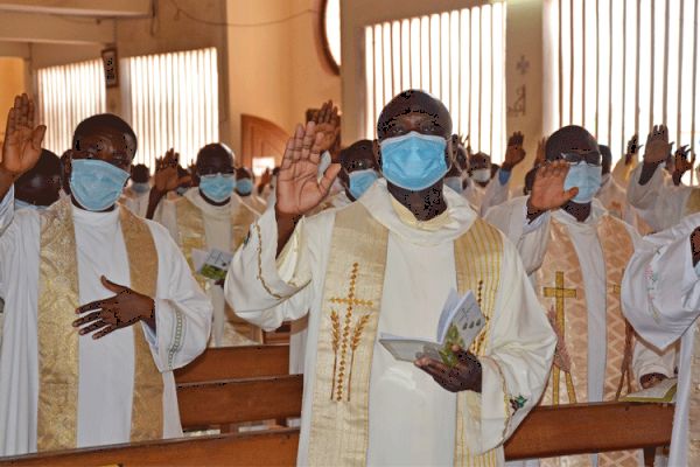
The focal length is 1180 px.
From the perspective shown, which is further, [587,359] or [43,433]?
[587,359]

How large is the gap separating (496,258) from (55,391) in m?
1.87

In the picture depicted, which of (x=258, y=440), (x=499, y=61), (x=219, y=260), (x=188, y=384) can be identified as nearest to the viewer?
(x=258, y=440)

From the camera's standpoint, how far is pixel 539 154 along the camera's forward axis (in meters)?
10.3

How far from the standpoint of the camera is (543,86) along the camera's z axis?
627 inches

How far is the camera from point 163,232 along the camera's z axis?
468 centimetres

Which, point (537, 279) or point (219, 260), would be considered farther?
point (219, 260)

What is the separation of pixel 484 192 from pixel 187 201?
4290 mm

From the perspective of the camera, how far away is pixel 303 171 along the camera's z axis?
3.29 meters

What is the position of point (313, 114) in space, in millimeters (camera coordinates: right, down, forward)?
(-125, -403, 4027)

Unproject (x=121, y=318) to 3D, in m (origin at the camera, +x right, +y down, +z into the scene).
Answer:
(-0.80, 0.30, 4.17)

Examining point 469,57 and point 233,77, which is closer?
point 469,57

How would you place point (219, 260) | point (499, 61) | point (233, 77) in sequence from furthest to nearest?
point (233, 77) → point (499, 61) → point (219, 260)

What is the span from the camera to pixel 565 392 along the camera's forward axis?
17.9 ft

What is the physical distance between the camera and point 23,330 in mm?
4430

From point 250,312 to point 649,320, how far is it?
1.55 m

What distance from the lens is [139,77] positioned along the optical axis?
79.5ft

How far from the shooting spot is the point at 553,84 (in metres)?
16.0

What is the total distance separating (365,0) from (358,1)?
19 cm

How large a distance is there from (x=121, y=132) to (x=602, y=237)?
244cm

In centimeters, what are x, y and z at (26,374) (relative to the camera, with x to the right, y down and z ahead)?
(-122, 53, 444)

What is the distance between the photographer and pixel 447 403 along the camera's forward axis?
3434 millimetres

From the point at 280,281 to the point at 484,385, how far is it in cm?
64
